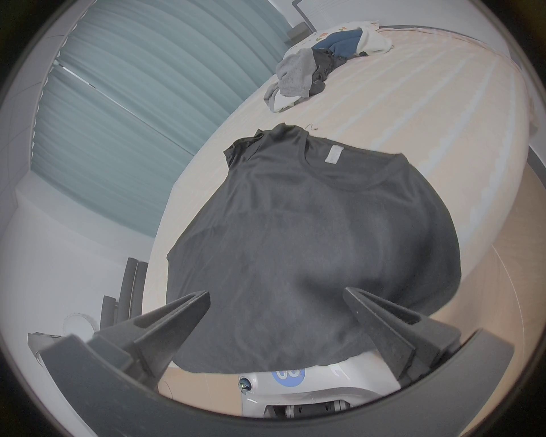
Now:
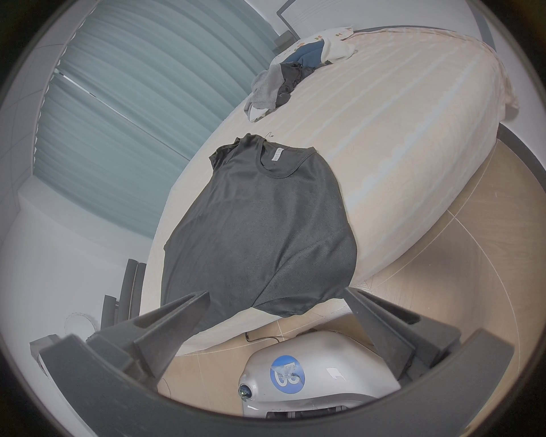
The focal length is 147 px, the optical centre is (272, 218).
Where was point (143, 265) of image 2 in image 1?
[144, 264]
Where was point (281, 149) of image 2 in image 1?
[340, 148]
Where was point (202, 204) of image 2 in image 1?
[216, 212]
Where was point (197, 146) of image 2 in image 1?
[202, 140]
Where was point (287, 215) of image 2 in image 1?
[378, 253]
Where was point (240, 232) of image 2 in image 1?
[291, 268]
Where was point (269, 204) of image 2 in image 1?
[340, 230]
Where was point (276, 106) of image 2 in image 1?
[310, 94]
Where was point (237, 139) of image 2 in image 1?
[259, 131]
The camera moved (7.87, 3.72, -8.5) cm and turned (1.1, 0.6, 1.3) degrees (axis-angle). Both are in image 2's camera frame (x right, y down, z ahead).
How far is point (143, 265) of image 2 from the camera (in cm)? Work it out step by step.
Same point in image 1: (144, 264)
Lens distortion: too large to triangulate
Depth by eye ~ 174.8 cm
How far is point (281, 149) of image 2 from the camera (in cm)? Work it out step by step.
Same point in image 1: (340, 148)
Lens distortion: too large to triangulate
Depth by eye ~ 28.6 cm
